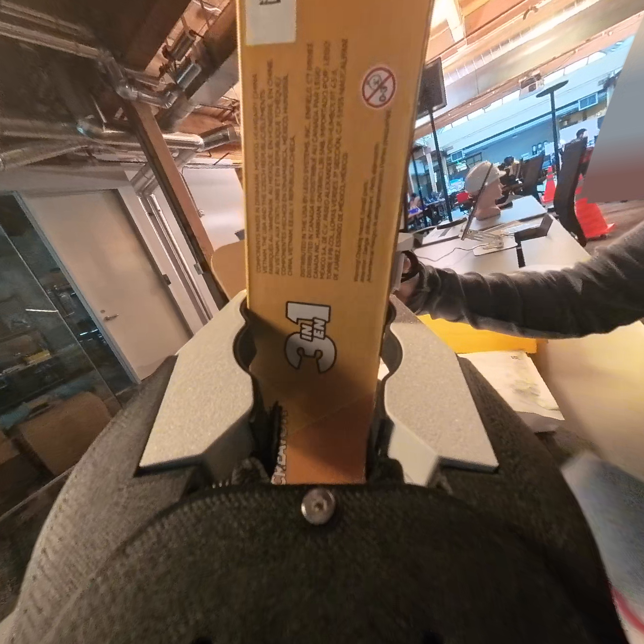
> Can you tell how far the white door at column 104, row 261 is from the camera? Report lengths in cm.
342.1
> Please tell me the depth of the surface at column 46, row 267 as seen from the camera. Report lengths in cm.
311.0
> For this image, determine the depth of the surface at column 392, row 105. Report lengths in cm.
8.2
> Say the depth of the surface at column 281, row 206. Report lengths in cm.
9.6
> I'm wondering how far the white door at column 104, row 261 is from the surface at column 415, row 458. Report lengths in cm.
442.6
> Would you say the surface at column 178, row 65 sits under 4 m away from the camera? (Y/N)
Y
